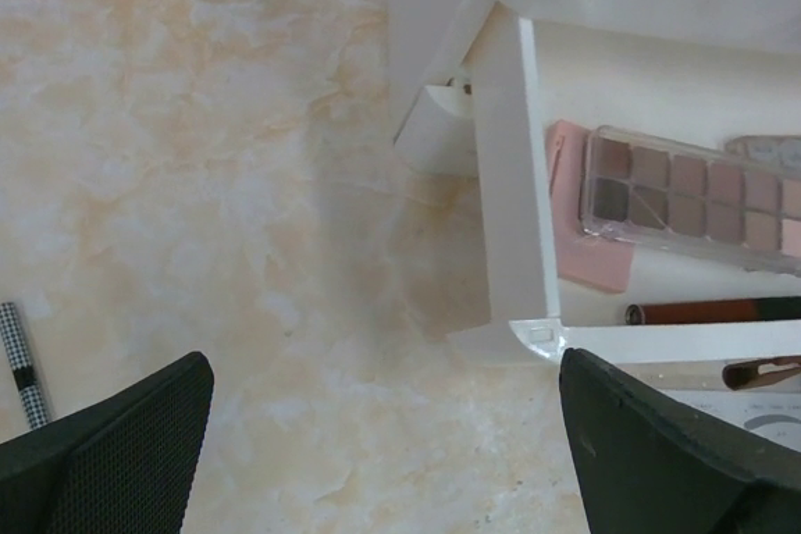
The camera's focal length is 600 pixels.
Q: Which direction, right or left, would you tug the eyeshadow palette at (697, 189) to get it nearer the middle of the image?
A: left
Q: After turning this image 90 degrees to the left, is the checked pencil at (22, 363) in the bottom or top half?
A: bottom
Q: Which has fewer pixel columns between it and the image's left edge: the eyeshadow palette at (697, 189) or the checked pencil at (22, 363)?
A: the checked pencil
